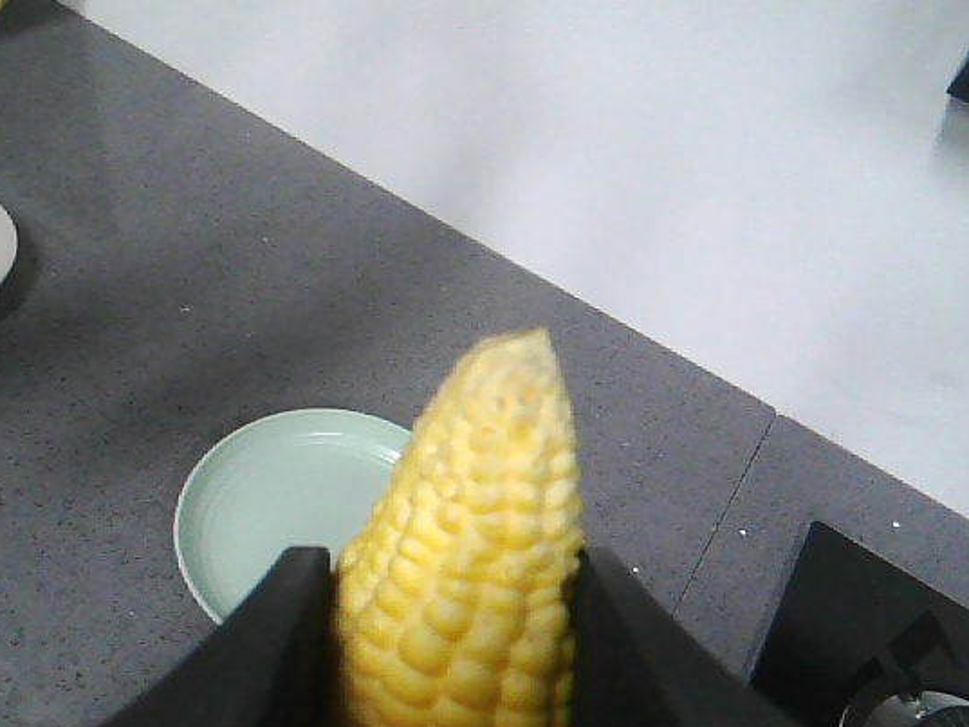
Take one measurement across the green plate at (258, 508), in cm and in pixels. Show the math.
True size ≈ 17.9 cm
Opposite edges: (176, 553), (403, 430)
Size in pixels = √((403 - 176)² + (553 - 430)²) = 258 px
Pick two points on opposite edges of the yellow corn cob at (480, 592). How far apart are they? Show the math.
True size ≈ 2.9 cm
Opposite edges: (339, 588), (566, 595)
Size in pixels = √((566 - 339)² + (595 - 588)²) = 227 px
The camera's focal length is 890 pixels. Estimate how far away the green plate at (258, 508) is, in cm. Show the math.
Distance = focal length · true size / size in pixels = 890 · 17.9 / 258 = 61.7 cm
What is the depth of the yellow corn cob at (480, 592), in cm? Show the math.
Distance = focal length · true size / size in pixels = 890 · 2.9 / 227 = 11.4 cm
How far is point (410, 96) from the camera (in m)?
0.825
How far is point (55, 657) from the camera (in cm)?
49.9
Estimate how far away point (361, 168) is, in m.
0.900
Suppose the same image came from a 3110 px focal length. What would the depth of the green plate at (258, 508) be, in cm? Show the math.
Distance = focal length · true size / size in pixels = 3110 · 17.9 / 258 = 215.8 cm
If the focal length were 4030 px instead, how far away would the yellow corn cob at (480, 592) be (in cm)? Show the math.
Distance = focal length · true size / size in pixels = 4030 · 2.9 / 227 = 51.5 cm
